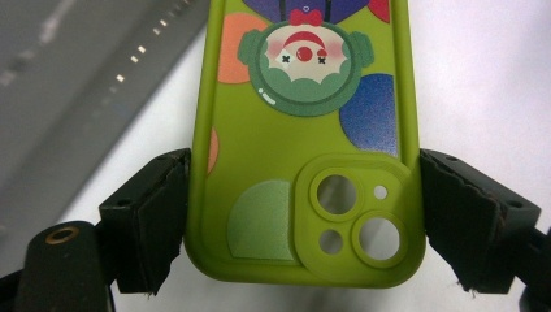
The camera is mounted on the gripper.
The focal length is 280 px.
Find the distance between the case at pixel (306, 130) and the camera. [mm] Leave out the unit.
89
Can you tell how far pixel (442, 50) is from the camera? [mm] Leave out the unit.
141
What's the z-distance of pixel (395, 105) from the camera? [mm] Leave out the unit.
90
